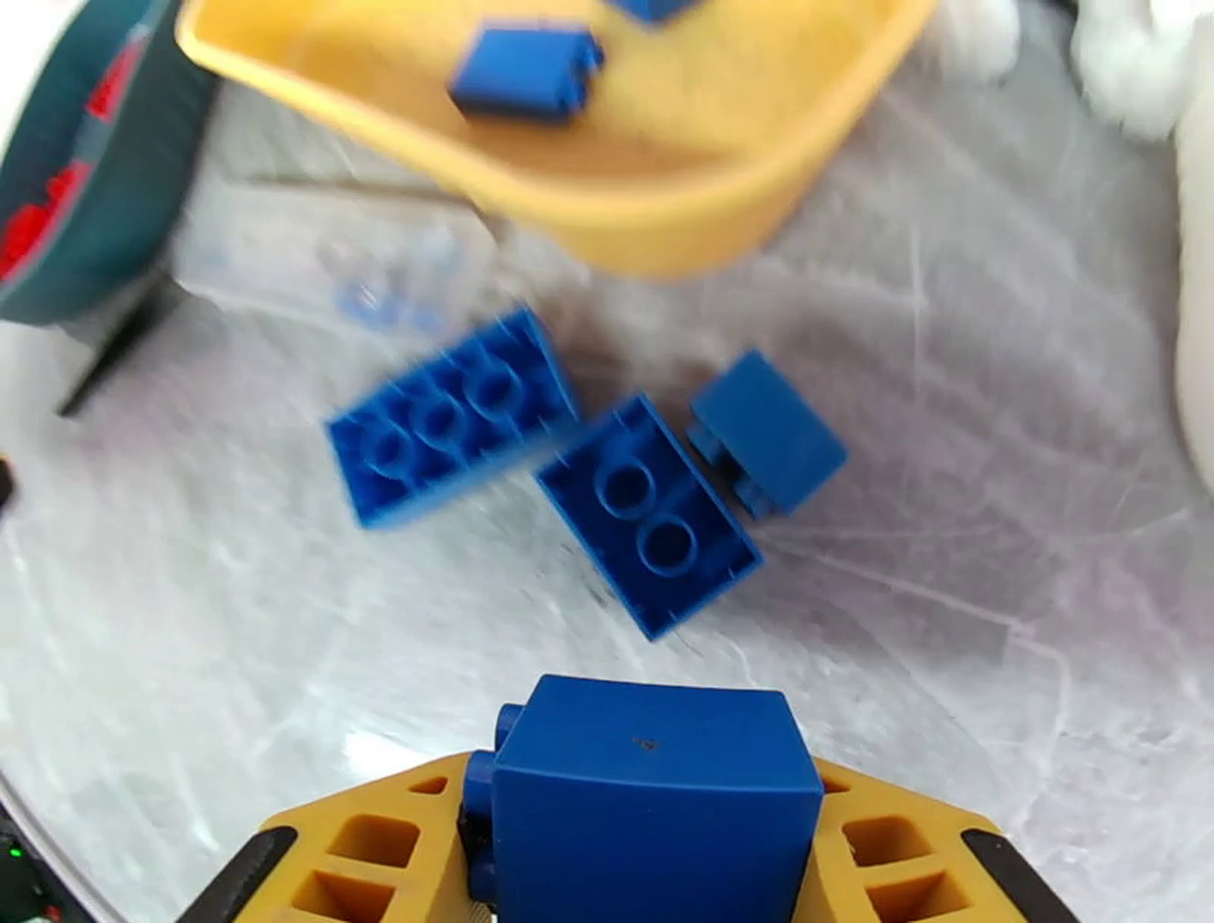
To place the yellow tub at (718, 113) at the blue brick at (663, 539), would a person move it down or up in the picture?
down

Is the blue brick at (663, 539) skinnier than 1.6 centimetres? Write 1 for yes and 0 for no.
0

